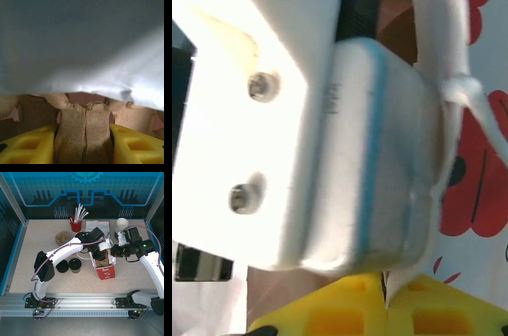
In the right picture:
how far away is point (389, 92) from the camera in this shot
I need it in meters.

Point (389, 92) sits about 0.058 m away.

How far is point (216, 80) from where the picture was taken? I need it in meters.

About 0.066 m.

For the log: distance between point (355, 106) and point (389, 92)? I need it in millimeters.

Around 7 mm.

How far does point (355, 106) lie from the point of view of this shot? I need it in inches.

I'd say 2.2 in.

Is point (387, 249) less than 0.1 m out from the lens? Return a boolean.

true

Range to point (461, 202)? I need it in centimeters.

Roughly 11.6 cm.

